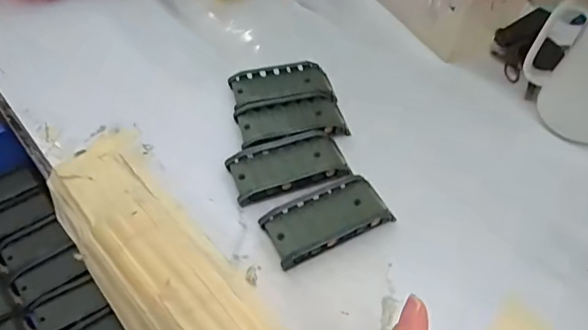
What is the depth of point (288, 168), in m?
0.356
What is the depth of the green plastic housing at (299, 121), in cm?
39.3
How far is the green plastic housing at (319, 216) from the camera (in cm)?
33.5
